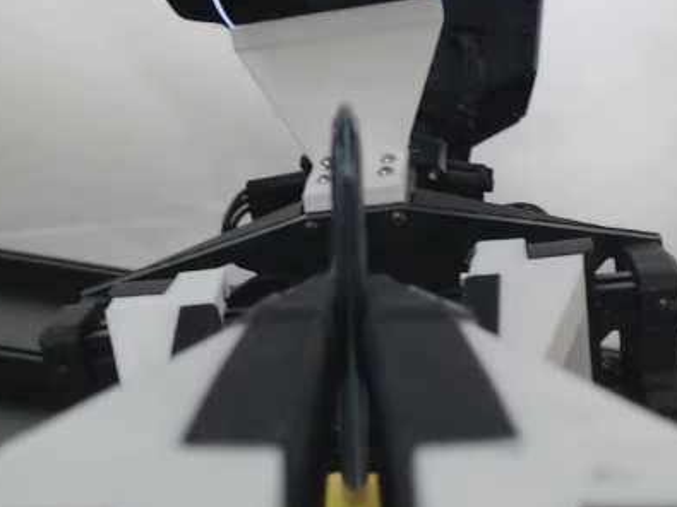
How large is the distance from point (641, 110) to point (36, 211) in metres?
0.481

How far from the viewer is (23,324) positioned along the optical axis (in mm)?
735

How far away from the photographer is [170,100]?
878 millimetres

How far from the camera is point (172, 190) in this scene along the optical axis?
2.981 ft

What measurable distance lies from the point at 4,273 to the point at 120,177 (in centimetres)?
13.5

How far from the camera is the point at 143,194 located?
35.59 inches

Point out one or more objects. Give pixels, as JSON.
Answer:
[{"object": "shaft", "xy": [347, 185]}]

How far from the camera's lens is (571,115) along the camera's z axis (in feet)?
2.726

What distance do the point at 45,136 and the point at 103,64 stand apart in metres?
0.074

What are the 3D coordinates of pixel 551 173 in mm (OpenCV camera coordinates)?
(166, -62, 850)

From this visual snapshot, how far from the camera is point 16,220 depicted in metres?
0.885

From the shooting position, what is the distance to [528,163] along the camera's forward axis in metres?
0.852

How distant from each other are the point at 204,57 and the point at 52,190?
0.535 feet

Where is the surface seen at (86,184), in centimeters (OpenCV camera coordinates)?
(-20.3, -5.6, 88.9)

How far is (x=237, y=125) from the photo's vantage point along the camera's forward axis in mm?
899
